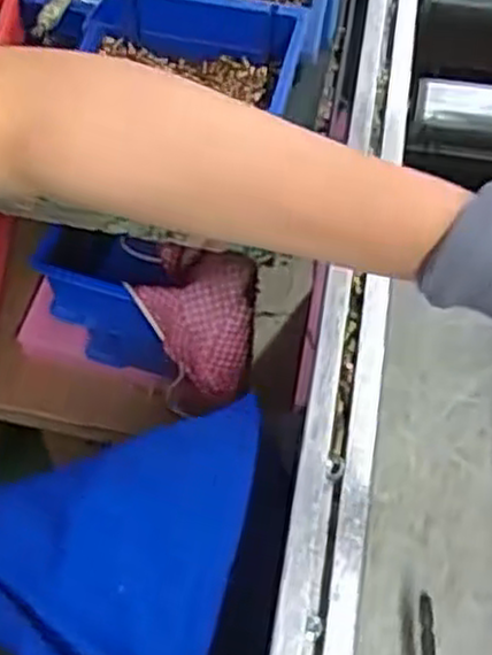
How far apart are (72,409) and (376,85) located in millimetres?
450

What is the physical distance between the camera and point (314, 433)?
19.53 inches

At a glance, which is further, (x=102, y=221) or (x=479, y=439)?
(x=102, y=221)

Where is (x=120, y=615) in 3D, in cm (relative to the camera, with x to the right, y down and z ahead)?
(-7.8, 17.3, 52.7)

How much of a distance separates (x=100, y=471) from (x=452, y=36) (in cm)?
49.9

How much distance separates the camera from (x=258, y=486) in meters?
0.60

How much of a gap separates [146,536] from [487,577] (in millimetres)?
210

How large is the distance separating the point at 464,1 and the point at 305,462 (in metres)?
0.47

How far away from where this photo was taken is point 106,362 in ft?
2.83

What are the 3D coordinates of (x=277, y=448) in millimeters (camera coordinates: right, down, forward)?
(21, 84, 610)

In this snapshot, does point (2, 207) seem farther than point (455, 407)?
Yes

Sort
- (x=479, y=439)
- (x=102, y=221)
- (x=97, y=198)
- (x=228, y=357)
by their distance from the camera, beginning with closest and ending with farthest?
(x=97, y=198) < (x=479, y=439) < (x=102, y=221) < (x=228, y=357)

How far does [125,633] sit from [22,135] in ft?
1.06

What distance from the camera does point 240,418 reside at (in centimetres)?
61.5

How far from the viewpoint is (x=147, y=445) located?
60.8 centimetres

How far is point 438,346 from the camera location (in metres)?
0.53

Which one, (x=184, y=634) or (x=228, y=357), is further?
(x=228, y=357)

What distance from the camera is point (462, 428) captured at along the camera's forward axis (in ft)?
1.65

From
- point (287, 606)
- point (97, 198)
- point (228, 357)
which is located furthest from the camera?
point (228, 357)

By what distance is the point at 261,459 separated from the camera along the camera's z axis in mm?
608

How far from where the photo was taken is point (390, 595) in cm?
45.6

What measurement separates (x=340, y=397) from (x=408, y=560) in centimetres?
9.9

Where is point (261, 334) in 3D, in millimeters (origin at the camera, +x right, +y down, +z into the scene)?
(11, 5, 643)
